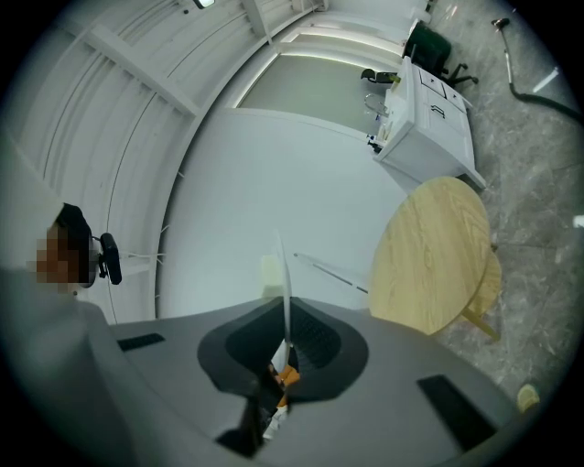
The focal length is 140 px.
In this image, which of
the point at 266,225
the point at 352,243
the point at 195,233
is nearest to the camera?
the point at 352,243

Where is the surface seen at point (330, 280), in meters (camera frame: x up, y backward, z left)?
(-0.386, -1.079, -0.318)

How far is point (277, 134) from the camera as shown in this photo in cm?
111.9

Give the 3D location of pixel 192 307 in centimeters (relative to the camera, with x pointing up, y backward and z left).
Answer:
(-89.2, -134.1, 119.0)

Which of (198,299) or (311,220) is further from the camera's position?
(198,299)

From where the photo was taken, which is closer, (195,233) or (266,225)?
(266,225)

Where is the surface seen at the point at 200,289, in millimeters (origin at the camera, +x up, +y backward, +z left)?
(-623, -1302, 998)

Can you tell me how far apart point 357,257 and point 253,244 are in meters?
0.88

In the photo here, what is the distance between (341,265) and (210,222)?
49.88 inches

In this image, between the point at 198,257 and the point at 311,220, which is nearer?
the point at 311,220

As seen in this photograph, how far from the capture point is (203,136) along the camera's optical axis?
1.26m

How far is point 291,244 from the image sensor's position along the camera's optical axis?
1124 mm

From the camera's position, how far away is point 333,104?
1.14m

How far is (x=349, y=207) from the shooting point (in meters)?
1.04

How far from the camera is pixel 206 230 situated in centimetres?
126.1

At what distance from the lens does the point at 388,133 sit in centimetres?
84.7

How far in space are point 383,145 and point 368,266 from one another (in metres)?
0.97

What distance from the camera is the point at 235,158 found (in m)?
1.19

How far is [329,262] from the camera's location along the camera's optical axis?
1.08m

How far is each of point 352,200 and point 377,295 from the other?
0.75 meters

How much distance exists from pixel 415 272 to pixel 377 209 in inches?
30.87

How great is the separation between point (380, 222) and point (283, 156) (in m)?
0.99

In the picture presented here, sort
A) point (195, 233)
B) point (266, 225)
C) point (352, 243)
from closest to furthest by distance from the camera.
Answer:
point (352, 243) → point (266, 225) → point (195, 233)
